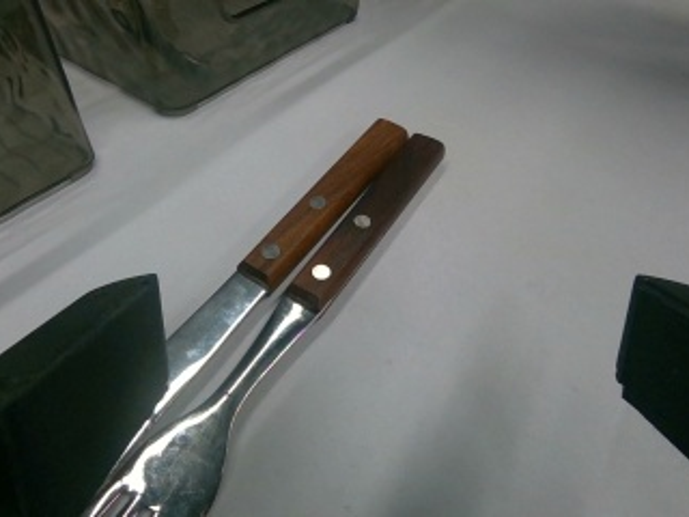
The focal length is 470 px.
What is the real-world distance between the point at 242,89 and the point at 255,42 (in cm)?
2.2

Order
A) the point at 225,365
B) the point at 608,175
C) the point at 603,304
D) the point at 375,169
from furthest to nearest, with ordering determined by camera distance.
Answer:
1. the point at 608,175
2. the point at 375,169
3. the point at 603,304
4. the point at 225,365

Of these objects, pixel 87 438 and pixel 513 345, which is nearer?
pixel 87 438

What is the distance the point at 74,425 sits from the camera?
6.3 centimetres

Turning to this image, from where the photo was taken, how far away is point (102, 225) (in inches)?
6.36

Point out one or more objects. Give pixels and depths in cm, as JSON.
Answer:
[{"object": "knife", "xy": [317, 212], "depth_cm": 16.1}]

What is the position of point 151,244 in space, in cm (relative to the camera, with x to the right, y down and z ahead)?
(-6.5, -0.5, 15.8)

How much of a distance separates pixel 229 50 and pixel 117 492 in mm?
177

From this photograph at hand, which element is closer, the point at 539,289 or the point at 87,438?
the point at 87,438

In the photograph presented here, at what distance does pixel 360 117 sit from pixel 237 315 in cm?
12.1

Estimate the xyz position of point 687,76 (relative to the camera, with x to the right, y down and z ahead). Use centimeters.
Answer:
(21.0, -11.1, 28.1)

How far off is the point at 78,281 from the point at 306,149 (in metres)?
0.101

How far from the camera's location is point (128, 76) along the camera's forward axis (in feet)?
0.659

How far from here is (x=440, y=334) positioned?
145 mm

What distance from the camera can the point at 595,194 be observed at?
198mm

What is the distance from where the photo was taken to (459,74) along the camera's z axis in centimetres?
25.4

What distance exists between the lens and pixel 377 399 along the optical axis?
0.130 m

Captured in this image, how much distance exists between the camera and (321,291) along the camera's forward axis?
0.142m
